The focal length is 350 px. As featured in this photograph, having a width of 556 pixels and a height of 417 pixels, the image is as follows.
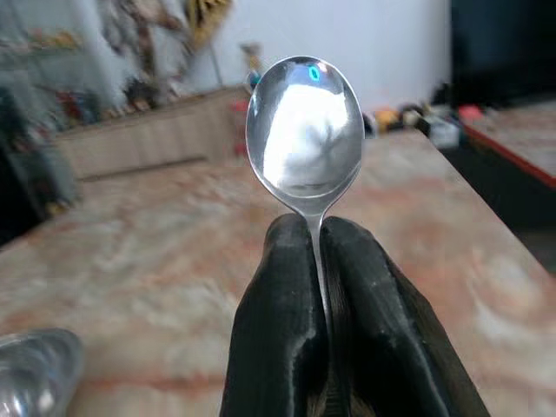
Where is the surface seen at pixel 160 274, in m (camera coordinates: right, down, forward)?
(-0.148, 0.085, 0.449)

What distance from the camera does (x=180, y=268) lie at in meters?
0.449

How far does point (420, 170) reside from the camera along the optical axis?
0.584 metres

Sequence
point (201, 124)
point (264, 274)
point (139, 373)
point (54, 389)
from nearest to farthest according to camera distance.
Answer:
point (264, 274) < point (54, 389) < point (139, 373) < point (201, 124)

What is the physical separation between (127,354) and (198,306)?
0.078 m

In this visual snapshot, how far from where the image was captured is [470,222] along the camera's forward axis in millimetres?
402

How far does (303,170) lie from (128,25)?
140.4 centimetres

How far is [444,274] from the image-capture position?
330mm

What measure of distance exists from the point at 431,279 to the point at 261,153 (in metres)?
0.270

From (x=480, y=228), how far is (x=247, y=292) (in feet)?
1.284

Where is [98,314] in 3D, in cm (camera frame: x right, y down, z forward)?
(-20.0, 12.0, 39.5)

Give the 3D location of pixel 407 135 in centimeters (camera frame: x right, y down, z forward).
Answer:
(31.4, -17.3, 83.8)

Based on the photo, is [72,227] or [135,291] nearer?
[135,291]

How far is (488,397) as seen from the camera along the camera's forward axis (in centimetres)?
21.5

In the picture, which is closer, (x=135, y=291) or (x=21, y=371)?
(x=21, y=371)

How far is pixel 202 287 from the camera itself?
0.399 meters

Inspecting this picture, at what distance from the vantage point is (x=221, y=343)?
308mm

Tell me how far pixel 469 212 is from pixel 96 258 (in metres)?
0.525

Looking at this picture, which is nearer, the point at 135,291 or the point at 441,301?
the point at 441,301

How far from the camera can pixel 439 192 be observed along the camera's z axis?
492 millimetres

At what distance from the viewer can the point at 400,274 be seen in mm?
71

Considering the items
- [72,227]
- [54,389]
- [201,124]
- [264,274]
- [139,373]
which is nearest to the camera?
[264,274]

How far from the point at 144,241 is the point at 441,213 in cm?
43.2
